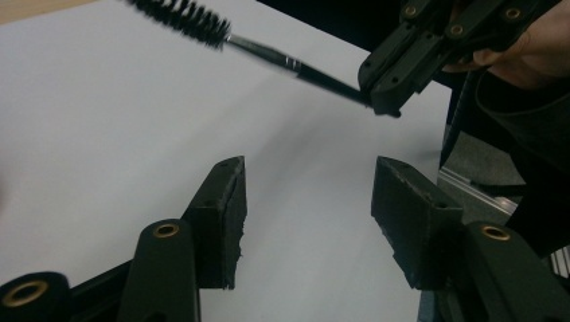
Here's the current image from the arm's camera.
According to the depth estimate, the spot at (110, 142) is 25.3 cm from the camera.
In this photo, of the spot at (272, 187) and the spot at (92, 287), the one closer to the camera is the spot at (92, 287).
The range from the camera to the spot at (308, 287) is 21.3 cm.
